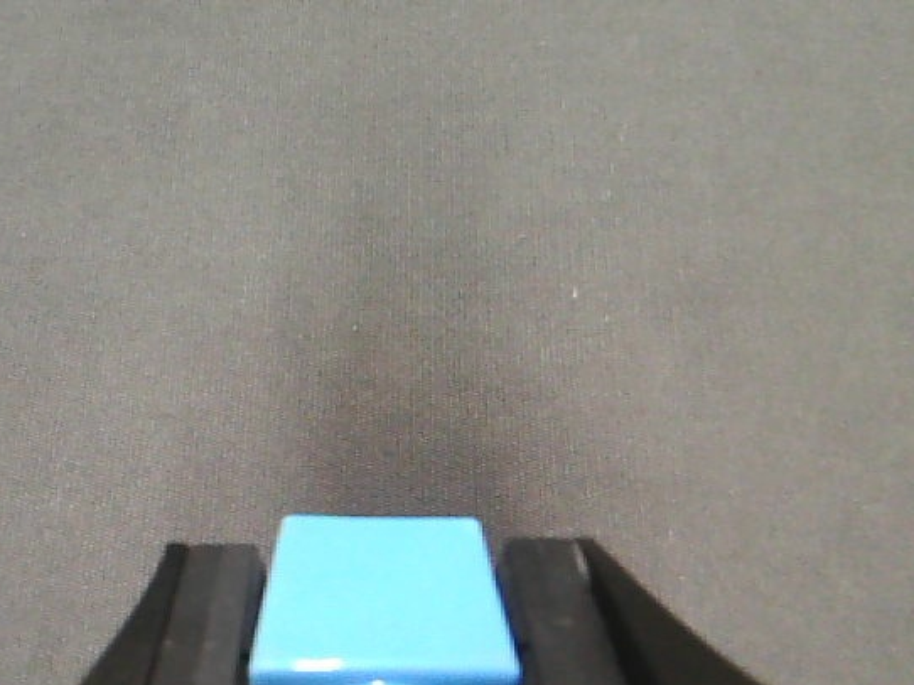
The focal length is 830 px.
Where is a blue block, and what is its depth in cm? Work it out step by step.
Pixel: (387, 670)
Opposite edges: (250, 663), (516, 663)
Size in the image = 516 - 250 = 266 px
Actual size ~ 2.7 cm
Depth = focal length * actual size / size in the image = 830 * 2.7 / 266 = 8.4 cm
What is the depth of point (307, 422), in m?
0.31
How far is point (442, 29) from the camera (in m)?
0.38
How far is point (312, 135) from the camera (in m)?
0.36
